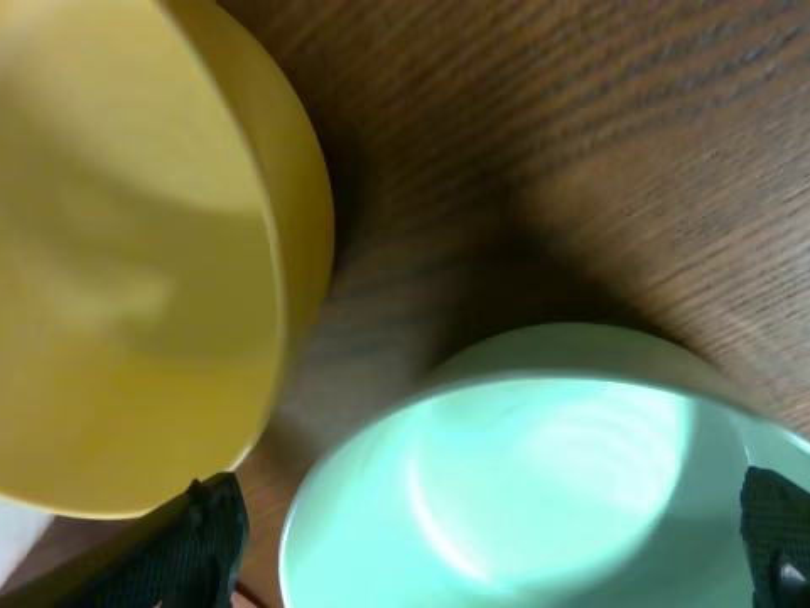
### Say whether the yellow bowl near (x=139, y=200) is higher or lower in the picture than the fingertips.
higher

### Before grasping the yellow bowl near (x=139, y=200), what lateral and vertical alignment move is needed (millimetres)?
left by 88, up by 37

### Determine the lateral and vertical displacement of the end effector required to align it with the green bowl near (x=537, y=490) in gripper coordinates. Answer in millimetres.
right by 15, down by 38

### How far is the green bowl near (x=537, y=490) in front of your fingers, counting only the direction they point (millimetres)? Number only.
43

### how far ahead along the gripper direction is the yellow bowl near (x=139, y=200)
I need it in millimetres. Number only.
65

